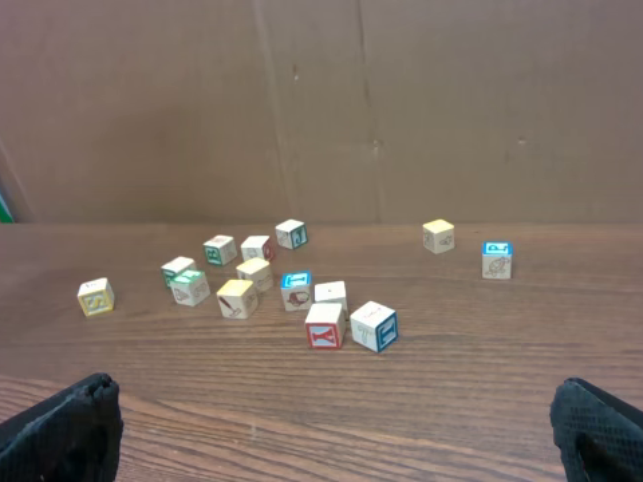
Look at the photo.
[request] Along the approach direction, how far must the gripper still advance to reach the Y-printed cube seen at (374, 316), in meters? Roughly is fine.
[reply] Around 0.25 meters forward.
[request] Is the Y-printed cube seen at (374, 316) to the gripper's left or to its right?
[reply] My answer: right.
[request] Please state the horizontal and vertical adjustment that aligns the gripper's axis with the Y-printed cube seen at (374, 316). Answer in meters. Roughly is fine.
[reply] The gripper should go 0.02 meters right and 0.15 meters down.
